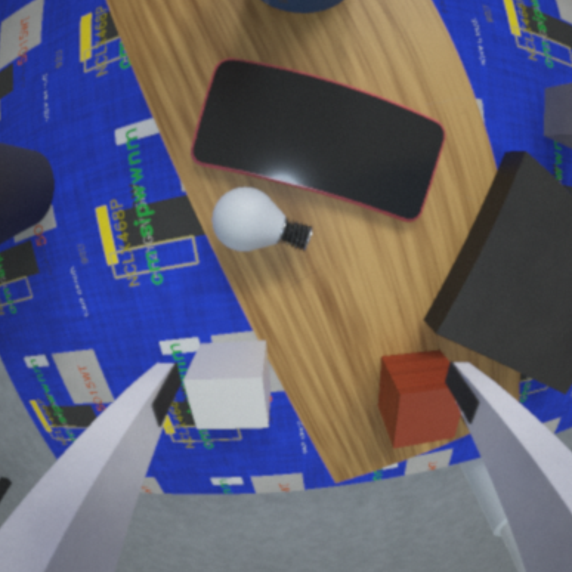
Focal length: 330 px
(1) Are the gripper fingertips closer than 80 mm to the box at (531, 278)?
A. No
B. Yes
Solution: A
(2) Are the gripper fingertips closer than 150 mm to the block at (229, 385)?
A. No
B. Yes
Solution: B
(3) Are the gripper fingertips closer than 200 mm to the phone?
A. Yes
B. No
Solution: A
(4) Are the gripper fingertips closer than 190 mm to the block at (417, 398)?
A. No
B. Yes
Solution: B
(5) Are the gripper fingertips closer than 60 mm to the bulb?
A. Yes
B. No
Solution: B
